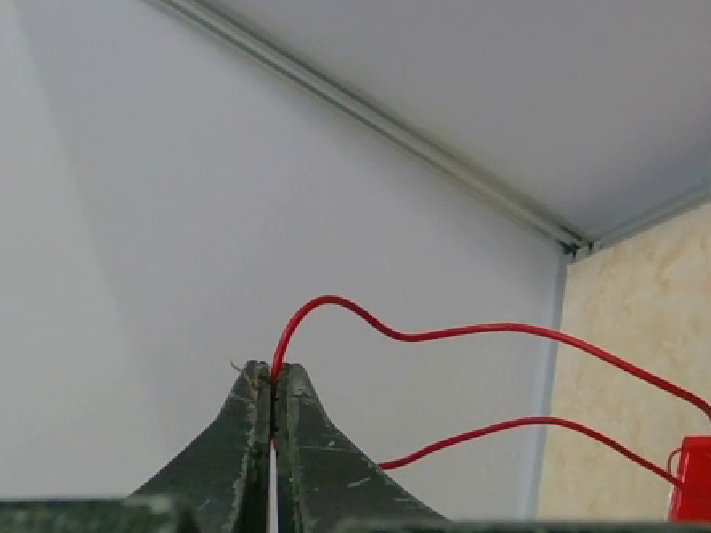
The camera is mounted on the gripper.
**Question:** From the surface at [156, 344], how far is the surface at [272, 297], in centimetres? Leave out the unit.
**Answer:** 15.2

**Question:** Figure out whether the surface at [69, 151] or the surface at [578, 199] is nearer the camera.
**Answer:** surface at [69, 151]

**Question:** Quick one: depth of the surface at [609, 455], in centimetres? Leave out the unit.
**Answer:** 79.5

**Question:** Please estimate how far the surface at [578, 199] lies from the surface at [69, 151]. [centimetres] Leave out the unit.
**Answer:** 68.8

**Question:** Depth reading at the surface at [174, 207], in centimetres? Leave out the unit.
**Answer:** 77.9

**Question:** What depth would a depth sensor at the camera report for the surface at [246, 276], in centimetres? Leave out the unit.
**Answer:** 79.5

**Question:** the depth at the surface at [272, 297], in centimetres? Leave out the unit.
**Answer:** 80.2

**Question:** From this vantage point, how far off is the surface at [156, 344], in centimetres? Leave out the unit.
**Answer:** 71.0

